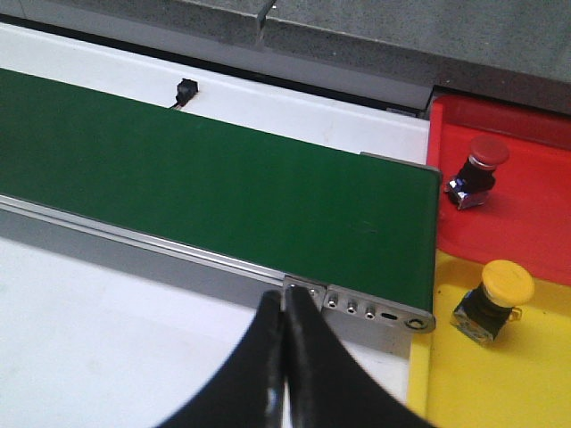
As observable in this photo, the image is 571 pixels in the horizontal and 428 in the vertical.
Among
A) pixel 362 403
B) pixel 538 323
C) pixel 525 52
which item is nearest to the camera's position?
pixel 362 403

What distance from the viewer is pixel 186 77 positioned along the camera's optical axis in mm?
597

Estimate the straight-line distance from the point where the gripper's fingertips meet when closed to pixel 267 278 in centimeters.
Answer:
22.3

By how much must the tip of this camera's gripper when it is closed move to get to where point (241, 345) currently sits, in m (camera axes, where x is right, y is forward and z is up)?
(-0.011, -0.031, 0.005)

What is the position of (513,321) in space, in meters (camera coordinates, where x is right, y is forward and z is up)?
(0.205, 0.393, -0.104)

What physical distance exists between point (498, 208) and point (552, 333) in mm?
144

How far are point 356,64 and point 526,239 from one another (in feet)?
0.900

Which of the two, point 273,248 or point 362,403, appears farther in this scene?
point 273,248

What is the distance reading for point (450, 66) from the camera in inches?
20.00

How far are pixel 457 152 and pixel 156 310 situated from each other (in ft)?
1.276

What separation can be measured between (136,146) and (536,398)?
0.398 metres

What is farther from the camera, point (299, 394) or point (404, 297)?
point (404, 297)

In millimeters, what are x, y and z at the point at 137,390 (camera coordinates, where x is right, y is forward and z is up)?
(-109, 333, -141)

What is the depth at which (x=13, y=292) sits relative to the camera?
378 millimetres

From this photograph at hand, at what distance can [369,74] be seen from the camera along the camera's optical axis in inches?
21.80

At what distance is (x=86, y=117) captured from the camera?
16.76 inches

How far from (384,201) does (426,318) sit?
0.358ft

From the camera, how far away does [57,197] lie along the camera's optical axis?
1.179 ft

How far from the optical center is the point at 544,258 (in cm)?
44.2

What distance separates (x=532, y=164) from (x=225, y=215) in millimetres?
391

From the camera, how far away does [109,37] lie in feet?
2.056

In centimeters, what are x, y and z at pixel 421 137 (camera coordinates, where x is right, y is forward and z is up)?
(17.4, 55.2, 8.3)

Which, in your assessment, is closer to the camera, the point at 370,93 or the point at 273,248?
the point at 273,248

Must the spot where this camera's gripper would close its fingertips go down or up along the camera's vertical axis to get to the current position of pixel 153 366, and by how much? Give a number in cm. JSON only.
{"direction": "down", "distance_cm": 9.5}

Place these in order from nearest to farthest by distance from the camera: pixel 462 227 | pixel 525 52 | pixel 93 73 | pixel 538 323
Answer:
pixel 538 323
pixel 462 227
pixel 525 52
pixel 93 73

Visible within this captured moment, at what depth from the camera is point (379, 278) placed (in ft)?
1.096

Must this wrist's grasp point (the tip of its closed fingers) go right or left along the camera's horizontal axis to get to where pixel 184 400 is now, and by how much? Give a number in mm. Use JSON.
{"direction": "left", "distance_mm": 77}
